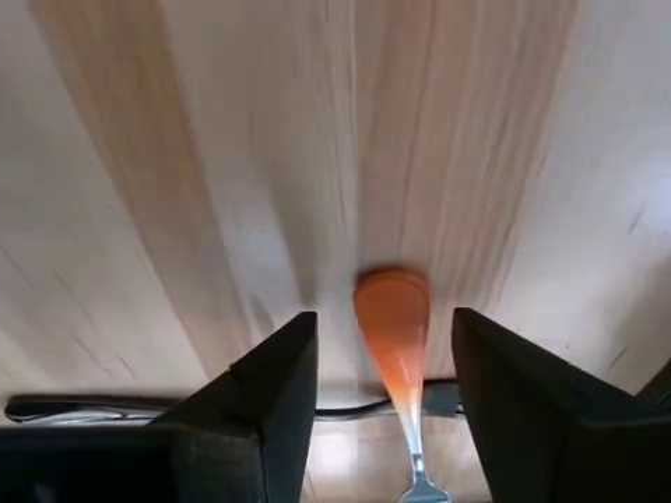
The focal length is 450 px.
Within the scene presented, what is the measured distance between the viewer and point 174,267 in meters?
0.107

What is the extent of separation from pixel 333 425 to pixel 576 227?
0.112 metres

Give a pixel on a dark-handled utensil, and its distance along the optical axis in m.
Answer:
(98, 408), 0.149 m

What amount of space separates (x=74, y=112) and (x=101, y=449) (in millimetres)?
63

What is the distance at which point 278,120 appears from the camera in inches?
3.16

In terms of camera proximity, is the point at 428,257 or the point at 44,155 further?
the point at 428,257

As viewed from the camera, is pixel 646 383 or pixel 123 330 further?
pixel 646 383

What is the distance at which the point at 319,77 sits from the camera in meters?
0.075

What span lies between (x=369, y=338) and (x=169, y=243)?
5.2 cm

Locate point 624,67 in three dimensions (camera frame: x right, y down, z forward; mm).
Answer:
(49, -31, 76)

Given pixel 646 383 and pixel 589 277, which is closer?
pixel 589 277

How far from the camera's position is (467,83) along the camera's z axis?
76mm

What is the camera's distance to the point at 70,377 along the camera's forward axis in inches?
5.51

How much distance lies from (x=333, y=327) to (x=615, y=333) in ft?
0.282

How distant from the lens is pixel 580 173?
0.301 ft

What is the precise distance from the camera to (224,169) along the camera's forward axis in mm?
87

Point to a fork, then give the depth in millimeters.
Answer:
(396,336), 111 millimeters

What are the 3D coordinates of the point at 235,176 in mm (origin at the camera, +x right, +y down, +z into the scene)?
(-19, -14, 88)

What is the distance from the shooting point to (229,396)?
2.54 inches
